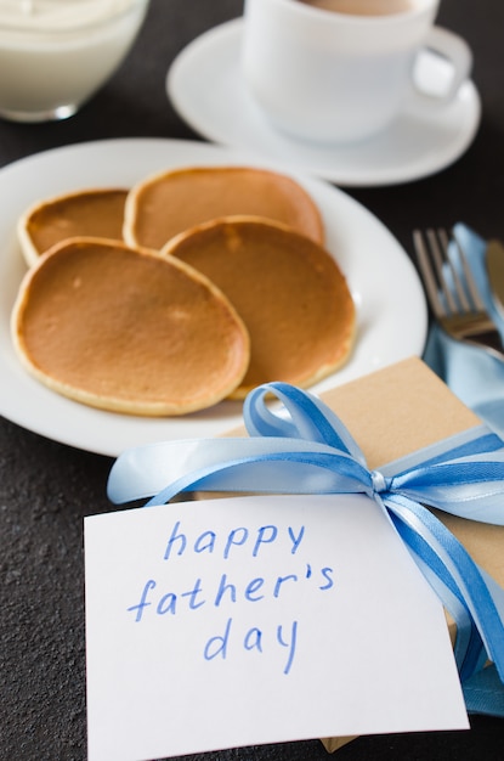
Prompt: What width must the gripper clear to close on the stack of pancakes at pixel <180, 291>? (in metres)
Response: 0.114

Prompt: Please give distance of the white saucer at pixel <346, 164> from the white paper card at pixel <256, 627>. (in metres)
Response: 0.262

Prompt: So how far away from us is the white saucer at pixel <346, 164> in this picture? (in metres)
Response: 0.560

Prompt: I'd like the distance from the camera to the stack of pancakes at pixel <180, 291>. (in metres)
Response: 0.462

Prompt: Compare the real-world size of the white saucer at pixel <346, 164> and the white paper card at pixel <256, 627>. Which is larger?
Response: white saucer

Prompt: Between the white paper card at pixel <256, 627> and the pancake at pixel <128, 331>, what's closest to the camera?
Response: white paper card

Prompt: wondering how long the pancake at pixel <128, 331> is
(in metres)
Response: 0.080

